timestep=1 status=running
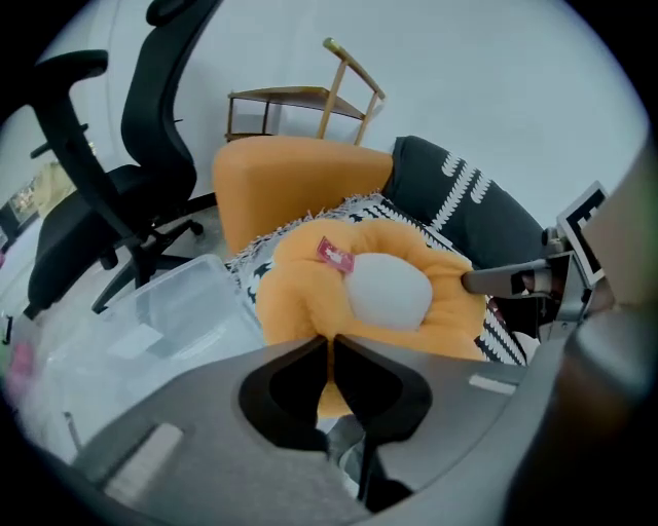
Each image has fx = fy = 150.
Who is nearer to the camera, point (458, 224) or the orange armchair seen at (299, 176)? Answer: The orange armchair seen at (299, 176)
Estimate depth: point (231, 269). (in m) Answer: 0.247 m
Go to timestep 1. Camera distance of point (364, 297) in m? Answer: 0.148 m
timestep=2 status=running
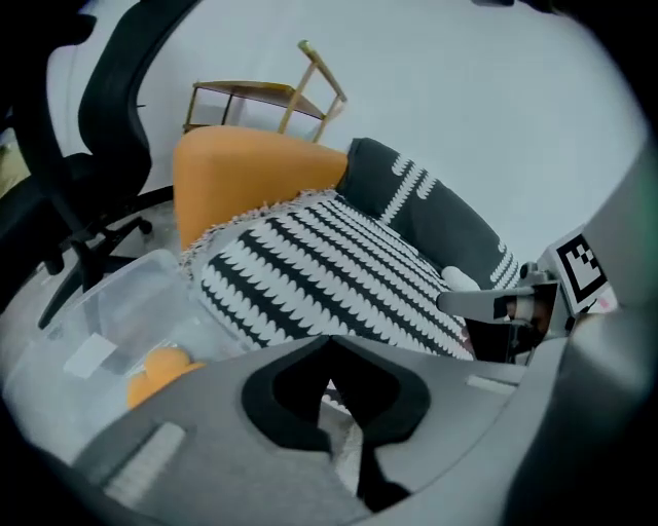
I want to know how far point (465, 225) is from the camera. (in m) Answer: 0.505 m
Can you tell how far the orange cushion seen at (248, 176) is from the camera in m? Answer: 0.206 m
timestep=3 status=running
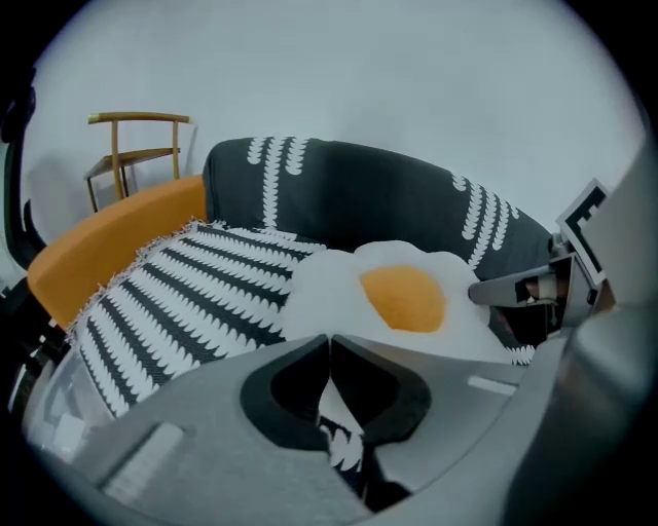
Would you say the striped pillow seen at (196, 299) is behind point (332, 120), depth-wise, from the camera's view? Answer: Nope
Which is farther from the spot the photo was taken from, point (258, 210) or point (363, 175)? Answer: Point (258, 210)
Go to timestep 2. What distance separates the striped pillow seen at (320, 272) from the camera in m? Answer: 0.261 m
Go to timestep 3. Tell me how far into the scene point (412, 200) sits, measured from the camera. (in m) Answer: 0.347 m
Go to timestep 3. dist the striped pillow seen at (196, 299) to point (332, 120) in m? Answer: 0.520 m
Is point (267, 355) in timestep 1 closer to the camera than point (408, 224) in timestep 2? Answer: Yep
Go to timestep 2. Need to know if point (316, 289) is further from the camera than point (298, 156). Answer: Nope
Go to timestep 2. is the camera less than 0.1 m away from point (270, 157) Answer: Nope
